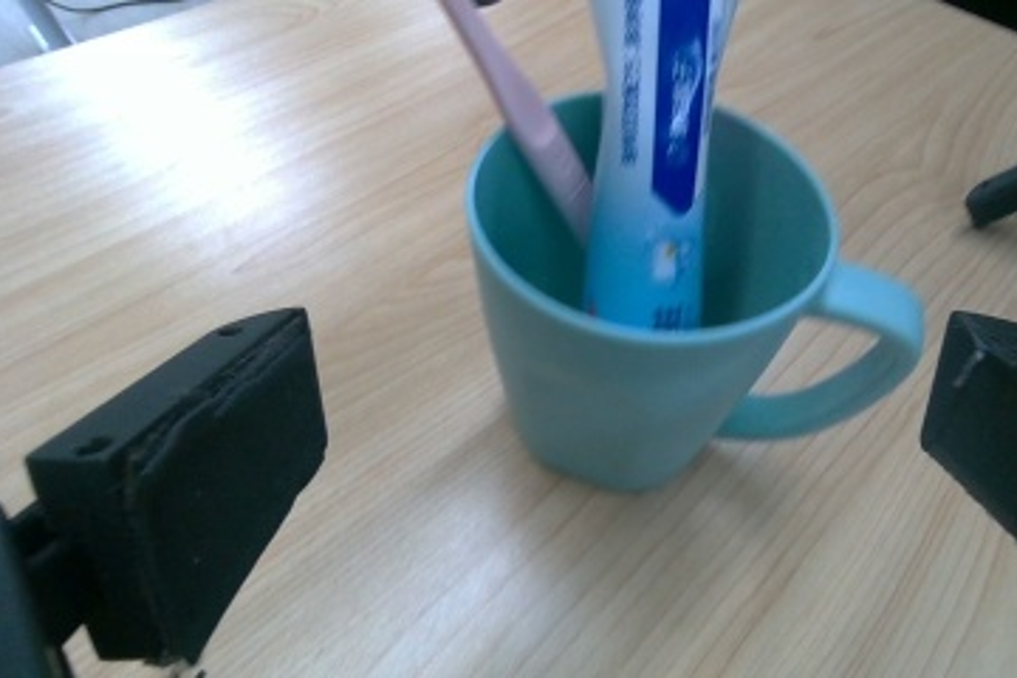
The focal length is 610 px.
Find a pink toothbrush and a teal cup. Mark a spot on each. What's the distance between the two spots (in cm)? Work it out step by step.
Pink toothbrush: at (538, 131), depth ≈ 15.4 cm
Teal cup: at (622, 394), depth ≈ 14.1 cm
Difference across the image ≈ 6.8 cm
Depth difference = 15.4 - 14.1 = 1.3 cm
Total distance = √(difference across the image² + depth difference²) = √(6.8² + 1.3²) = 6.9 cm
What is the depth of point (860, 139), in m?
0.33
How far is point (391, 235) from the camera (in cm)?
26.8
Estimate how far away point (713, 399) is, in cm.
14.8
